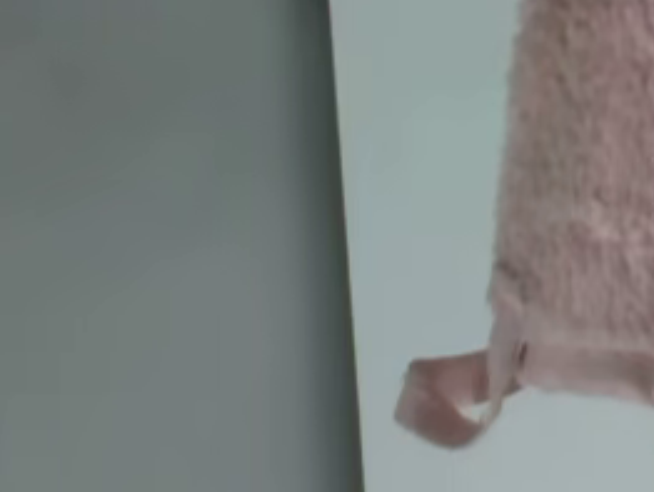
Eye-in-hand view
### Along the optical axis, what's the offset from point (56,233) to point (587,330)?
-5.9 cm

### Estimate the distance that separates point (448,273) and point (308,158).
3.8 cm

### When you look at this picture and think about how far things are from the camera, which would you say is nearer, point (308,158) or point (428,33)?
Point (428,33)

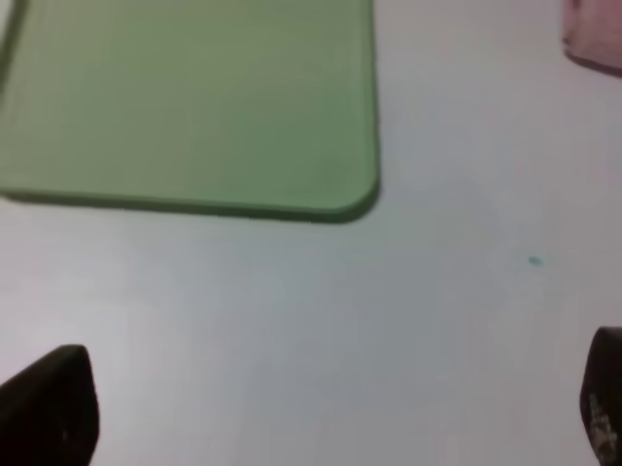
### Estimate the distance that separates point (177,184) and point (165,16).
13.8 cm

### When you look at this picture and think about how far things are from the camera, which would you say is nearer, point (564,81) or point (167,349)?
Point (167,349)

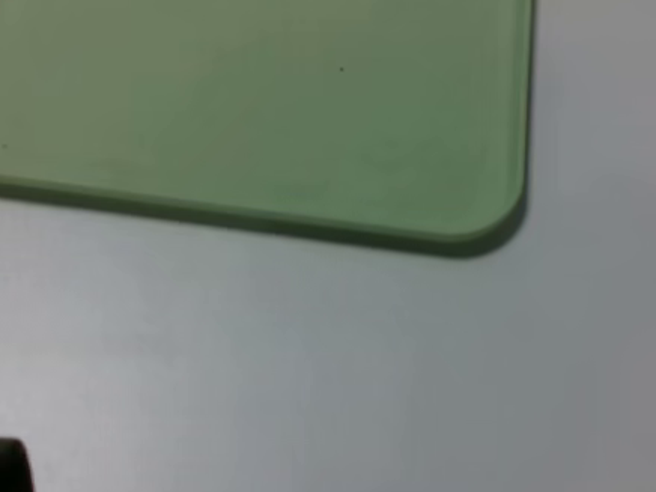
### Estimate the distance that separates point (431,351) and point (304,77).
13.4 cm

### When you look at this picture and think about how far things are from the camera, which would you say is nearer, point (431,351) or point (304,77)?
Point (431,351)

